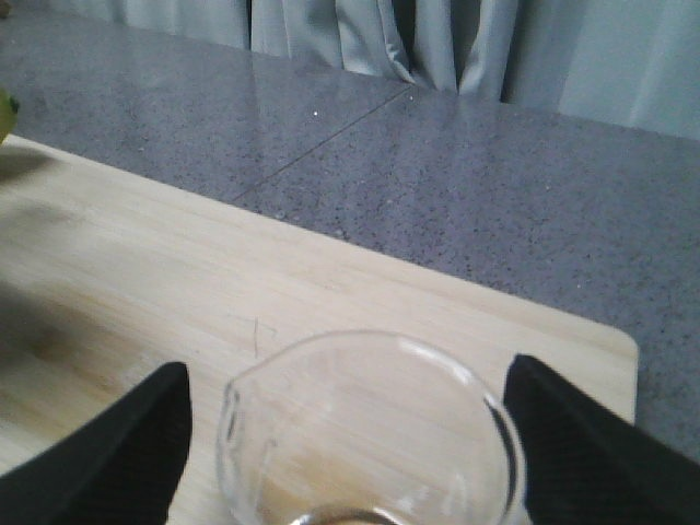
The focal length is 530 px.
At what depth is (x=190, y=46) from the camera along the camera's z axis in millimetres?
597

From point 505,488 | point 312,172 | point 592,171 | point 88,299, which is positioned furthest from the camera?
point 592,171

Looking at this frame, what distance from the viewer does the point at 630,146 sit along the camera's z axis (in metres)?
0.425

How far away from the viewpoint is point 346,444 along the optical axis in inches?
5.98

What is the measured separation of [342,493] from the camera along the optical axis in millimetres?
142

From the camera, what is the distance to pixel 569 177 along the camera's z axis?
1.213 feet

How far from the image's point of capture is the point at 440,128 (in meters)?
0.435

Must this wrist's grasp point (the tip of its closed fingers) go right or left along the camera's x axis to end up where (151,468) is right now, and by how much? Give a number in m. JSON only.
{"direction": "left", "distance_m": 0.034}

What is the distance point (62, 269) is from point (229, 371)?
0.306 ft

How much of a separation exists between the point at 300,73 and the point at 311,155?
0.200m

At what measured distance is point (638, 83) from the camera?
45.5cm

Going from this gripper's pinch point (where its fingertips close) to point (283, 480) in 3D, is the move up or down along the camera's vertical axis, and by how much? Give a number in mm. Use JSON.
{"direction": "down", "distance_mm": 28}

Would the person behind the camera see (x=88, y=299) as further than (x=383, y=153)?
No

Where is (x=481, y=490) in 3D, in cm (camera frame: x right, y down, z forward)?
(3.3, 6.3, 14.1)

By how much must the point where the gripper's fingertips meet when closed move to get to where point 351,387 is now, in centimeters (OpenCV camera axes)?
(-0.1, 1.0, 4.6)

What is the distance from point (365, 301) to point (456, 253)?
0.087 meters

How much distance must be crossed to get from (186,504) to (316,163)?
0.258 meters

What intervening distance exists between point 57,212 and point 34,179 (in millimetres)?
41

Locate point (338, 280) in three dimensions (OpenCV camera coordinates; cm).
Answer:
(-0.6, 1.2, 22.2)

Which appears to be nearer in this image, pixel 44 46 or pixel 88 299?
pixel 88 299

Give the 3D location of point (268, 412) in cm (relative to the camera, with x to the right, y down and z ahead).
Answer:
(-2.3, 4.4, 14.6)

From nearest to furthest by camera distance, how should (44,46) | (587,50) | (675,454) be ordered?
(675,454), (587,50), (44,46)

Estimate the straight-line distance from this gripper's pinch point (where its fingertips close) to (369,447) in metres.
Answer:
0.043

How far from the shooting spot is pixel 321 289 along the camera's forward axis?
216mm

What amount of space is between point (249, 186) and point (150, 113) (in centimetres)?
14.9

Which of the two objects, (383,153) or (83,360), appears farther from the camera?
(383,153)

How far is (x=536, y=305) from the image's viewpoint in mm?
216
